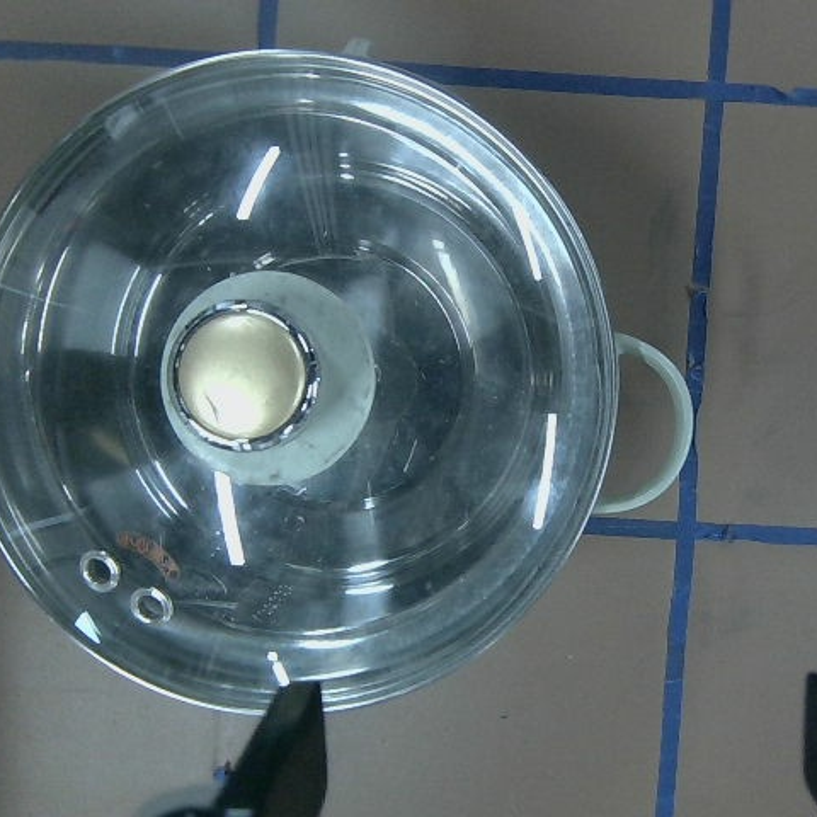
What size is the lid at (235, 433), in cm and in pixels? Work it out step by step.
Physical size: about 24.2 cm
Endpoints: (53, 616), (516, 153)
Size in the image = sqrt((516 - 53)^2 + (616 - 153)^2) = 655 px
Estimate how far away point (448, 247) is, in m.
0.359
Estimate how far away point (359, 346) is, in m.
0.258
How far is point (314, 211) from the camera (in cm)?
36.1
